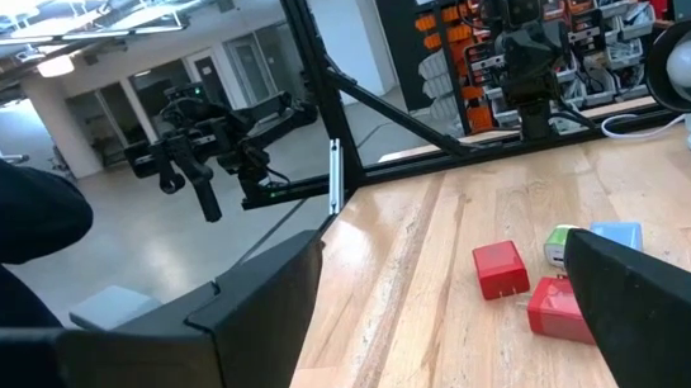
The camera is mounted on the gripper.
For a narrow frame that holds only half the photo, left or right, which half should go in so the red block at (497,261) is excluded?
left
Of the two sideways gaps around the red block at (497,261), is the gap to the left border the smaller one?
no
